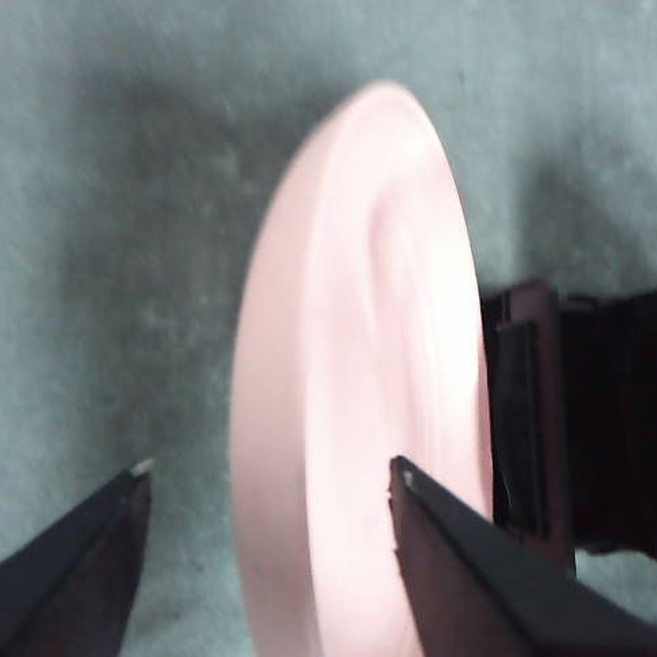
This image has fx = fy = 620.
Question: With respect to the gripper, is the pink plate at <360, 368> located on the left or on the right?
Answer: That's right.

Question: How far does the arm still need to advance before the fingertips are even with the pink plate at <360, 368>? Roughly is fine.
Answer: 4 in more.

